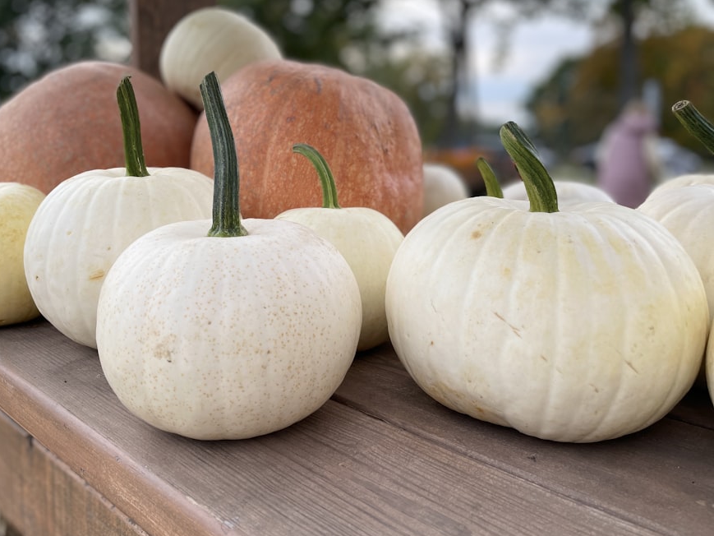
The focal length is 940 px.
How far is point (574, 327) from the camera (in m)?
0.839
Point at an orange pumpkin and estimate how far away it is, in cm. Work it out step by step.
Pixel: (324, 125)
Edge pixels: (200, 117), (421, 168)
Span in pixels = sqrt((421 - 200)^2 + (168 - 117)^2) = 227 px
Physical span: about 30.0 cm
Distance from the camera = focal length * physical span / span in pixels = 940 * 30.0 / 227 = 124.2 cm
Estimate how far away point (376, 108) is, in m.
1.270
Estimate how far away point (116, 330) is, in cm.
86.2
